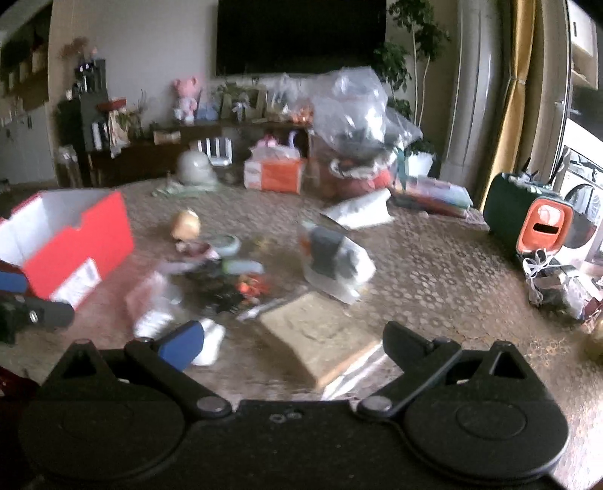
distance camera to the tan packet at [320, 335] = 27.7 cm.
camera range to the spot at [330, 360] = 25.1 cm.
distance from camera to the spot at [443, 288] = 38.1 cm.
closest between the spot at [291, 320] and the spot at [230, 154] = The spot at [291, 320].
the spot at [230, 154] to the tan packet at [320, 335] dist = 195.0 cm.
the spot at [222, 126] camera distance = 180.7 cm.
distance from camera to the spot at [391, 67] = 136.0 cm.
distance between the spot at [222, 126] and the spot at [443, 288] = 188.5 cm.
